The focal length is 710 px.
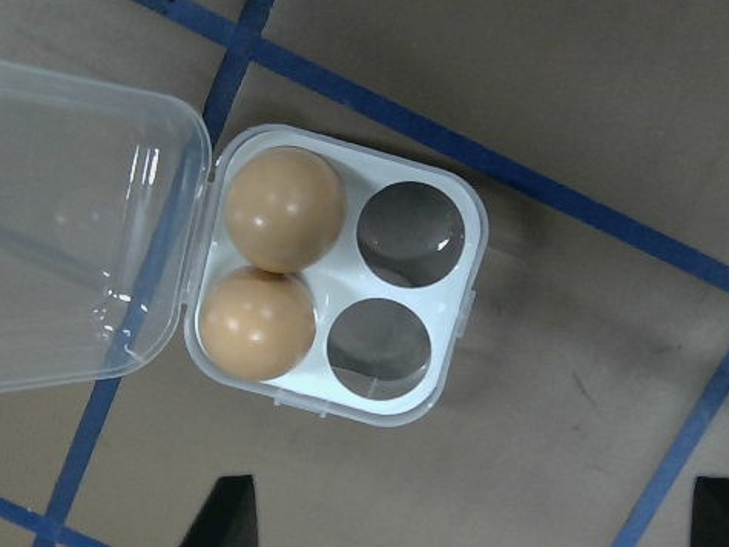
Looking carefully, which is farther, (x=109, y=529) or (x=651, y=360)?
(x=109, y=529)

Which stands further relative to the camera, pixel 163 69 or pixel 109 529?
pixel 109 529

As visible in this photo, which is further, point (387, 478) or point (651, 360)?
point (387, 478)

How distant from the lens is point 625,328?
11.58 inches

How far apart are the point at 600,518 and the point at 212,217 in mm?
214

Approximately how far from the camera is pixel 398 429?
1.024ft

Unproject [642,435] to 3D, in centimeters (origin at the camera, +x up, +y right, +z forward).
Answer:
(-7.1, 12.1, 30.4)

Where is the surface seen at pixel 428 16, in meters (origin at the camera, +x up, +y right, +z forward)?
(0.100, 0.025, 0.273)

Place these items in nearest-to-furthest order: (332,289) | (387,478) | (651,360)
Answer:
(332,289), (651,360), (387,478)

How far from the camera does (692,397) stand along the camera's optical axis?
29.9cm

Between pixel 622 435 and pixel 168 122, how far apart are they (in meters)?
0.232

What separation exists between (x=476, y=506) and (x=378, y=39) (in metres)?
0.205

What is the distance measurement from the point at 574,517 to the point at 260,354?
168 millimetres

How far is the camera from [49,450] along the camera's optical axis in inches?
12.87

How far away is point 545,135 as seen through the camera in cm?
27.9

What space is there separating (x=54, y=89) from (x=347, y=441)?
0.190 m

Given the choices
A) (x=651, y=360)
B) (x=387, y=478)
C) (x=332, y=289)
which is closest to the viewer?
(x=332, y=289)

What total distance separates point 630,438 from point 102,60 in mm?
270

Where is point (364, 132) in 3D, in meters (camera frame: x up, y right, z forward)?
(0.056, 0.000, 0.285)

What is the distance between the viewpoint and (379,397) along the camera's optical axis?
11.03 inches

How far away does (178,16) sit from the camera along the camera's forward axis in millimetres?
280

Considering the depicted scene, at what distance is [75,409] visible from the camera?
0.321 m

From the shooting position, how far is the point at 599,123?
27.7cm
